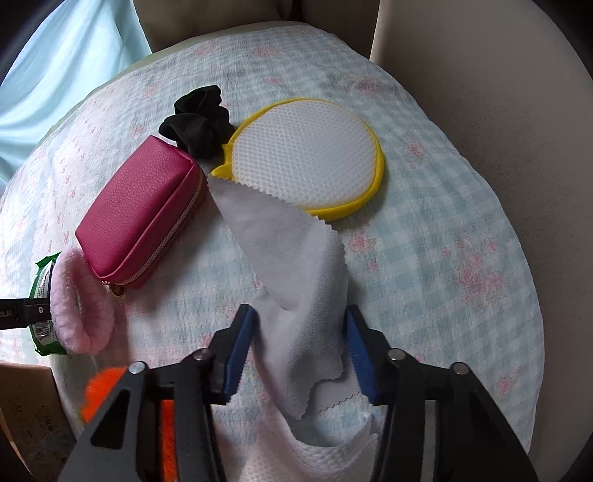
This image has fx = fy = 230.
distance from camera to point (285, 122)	146 millimetres.
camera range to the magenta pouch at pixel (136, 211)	111 millimetres.
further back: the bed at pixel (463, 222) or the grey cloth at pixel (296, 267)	The bed.
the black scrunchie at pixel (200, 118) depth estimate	131 millimetres.
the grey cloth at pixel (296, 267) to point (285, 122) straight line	109 millimetres.
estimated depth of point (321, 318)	100 millimetres.
